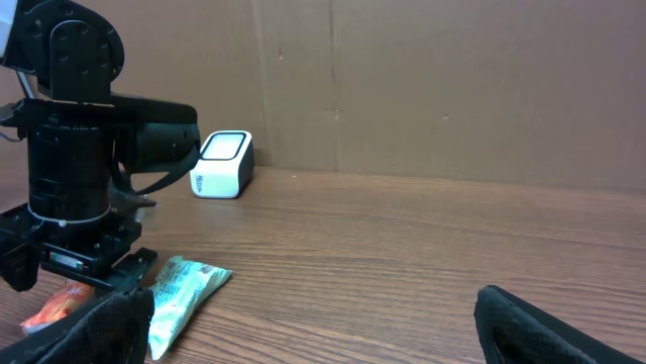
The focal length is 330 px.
**Estimate the distance from the camera to point (x=608, y=159). Measure in cm. Use a full sentence.**
The distance from the camera to point (x=608, y=159) comes out to 51.3 cm.

**Please tell me the depth of point (x=529, y=90) as seen from the camera. Measure in cm. Use a full sentence.**
The camera sees point (x=529, y=90) at a depth of 50.7 cm.

**Let me know the depth of point (x=181, y=203). Measure in cm. Use a full sentence.**
Point (x=181, y=203) has a depth from the camera of 57.0 cm.

